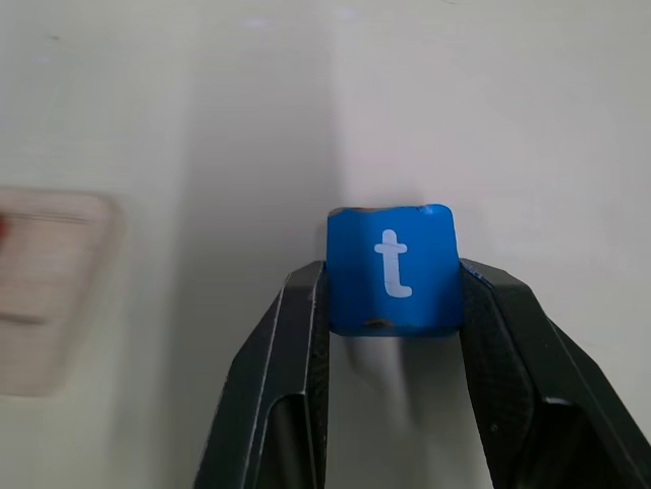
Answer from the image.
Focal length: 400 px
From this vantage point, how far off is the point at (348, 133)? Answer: 12.9 cm
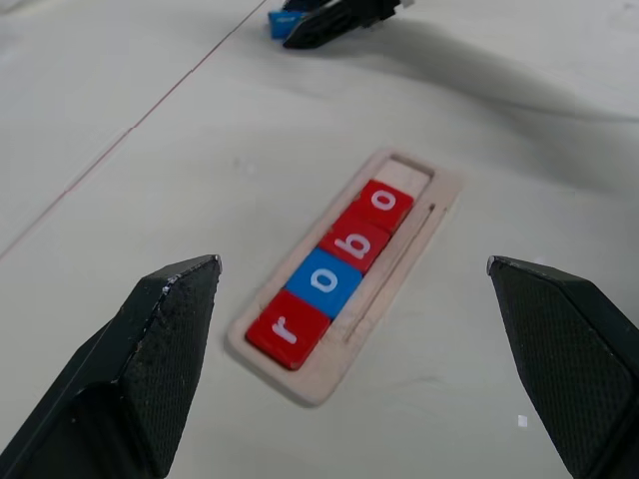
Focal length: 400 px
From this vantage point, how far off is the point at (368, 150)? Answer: 26.5 cm
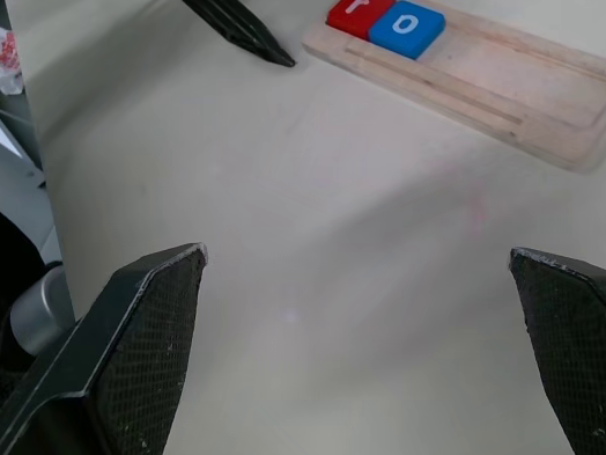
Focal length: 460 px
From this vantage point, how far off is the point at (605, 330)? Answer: 6.6 cm
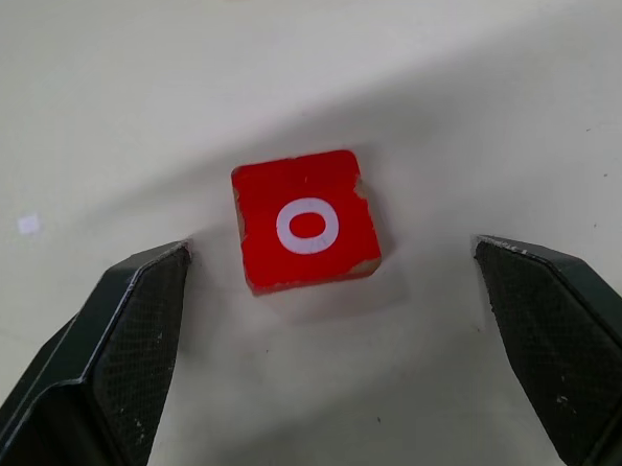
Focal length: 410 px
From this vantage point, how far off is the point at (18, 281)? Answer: 10.1 cm
